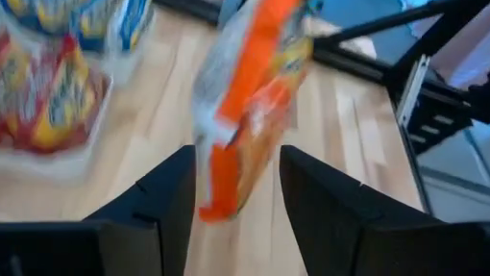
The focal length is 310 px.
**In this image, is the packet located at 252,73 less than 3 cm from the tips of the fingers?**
No.

